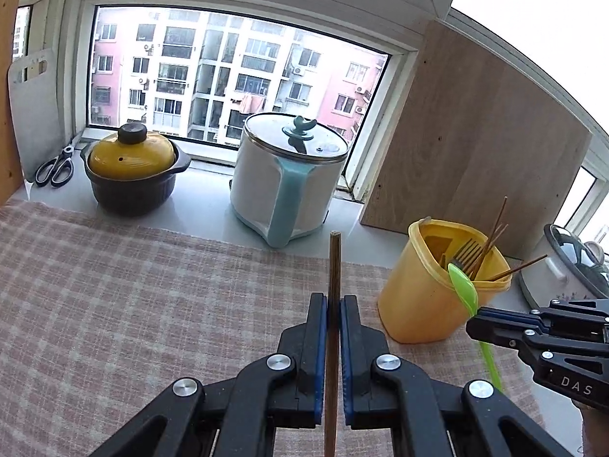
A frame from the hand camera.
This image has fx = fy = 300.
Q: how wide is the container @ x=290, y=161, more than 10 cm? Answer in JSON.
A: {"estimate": true}
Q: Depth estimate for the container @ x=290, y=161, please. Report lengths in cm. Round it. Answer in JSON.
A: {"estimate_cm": 38}
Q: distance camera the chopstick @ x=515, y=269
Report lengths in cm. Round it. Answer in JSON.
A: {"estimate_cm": 33}
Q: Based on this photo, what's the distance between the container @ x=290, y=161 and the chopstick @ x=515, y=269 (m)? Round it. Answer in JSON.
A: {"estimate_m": 0.33}
